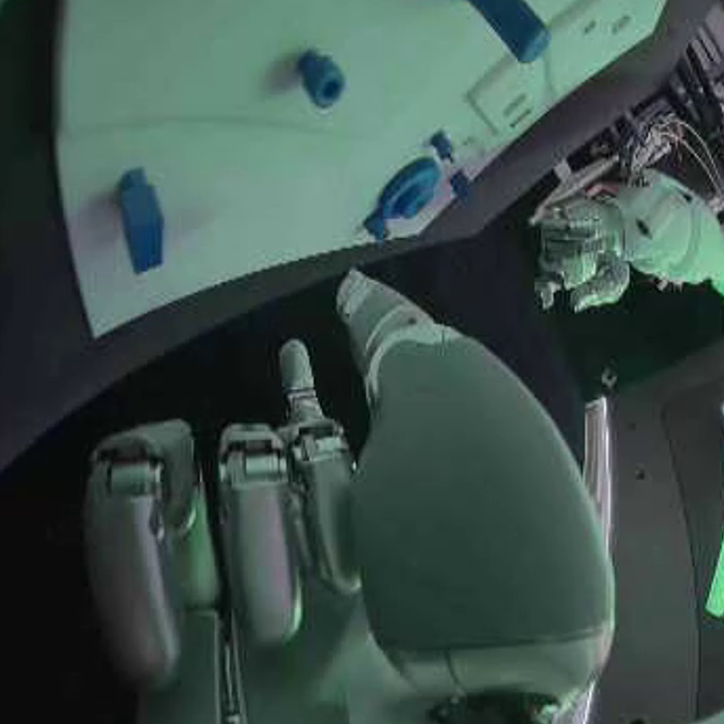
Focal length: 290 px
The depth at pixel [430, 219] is 381 mm.
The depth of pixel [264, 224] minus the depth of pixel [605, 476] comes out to -1305 mm.
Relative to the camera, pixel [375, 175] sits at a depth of 199 mm.
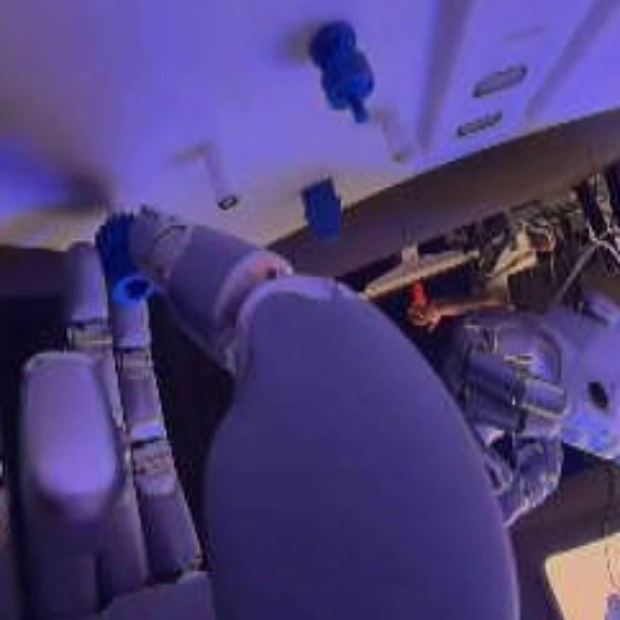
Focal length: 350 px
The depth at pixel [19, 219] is 89 mm.
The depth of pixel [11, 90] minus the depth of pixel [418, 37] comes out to -51 mm.
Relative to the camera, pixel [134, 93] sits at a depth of 75 mm.
